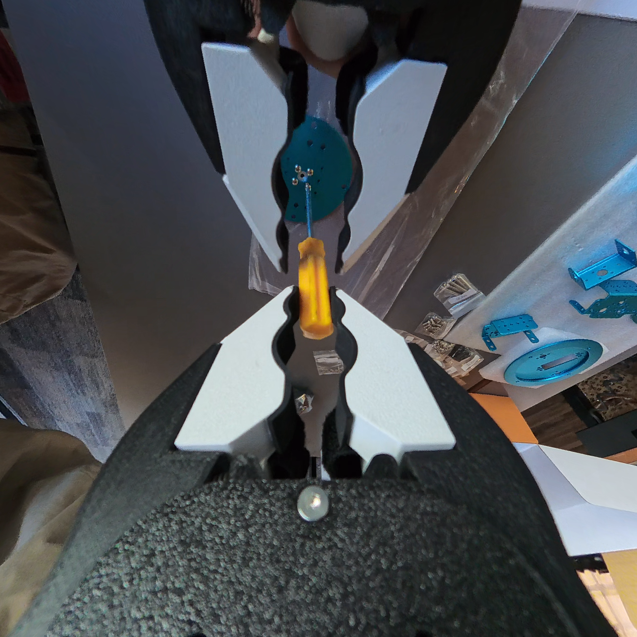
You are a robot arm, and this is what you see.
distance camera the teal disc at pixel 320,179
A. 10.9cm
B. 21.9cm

B

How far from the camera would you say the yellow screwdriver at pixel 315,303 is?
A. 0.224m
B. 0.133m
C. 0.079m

B

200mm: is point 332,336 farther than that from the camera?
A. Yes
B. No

A

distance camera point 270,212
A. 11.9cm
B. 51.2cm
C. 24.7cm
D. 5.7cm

A

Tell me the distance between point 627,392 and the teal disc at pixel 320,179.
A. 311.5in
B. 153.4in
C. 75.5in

C

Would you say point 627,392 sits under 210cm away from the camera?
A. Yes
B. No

A

